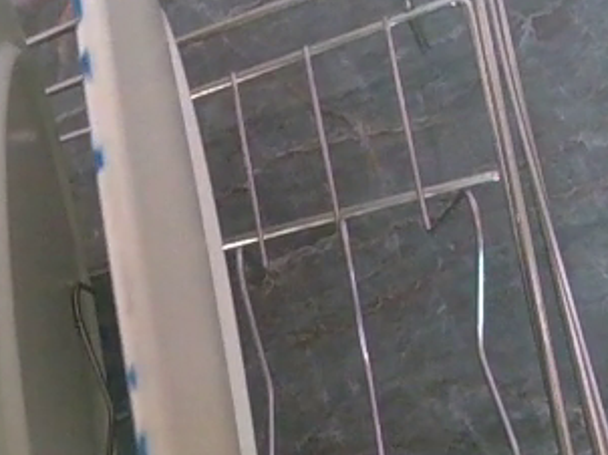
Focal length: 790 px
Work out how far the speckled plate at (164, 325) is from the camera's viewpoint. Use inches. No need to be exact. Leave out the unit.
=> 3
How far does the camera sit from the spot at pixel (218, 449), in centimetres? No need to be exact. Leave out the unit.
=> 8
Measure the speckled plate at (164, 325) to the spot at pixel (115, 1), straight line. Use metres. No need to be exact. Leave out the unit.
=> 0.03
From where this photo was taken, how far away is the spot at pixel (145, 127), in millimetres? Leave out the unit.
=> 75
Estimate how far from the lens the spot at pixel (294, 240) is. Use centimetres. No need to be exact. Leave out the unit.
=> 31
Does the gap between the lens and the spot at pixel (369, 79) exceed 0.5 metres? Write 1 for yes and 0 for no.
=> 0
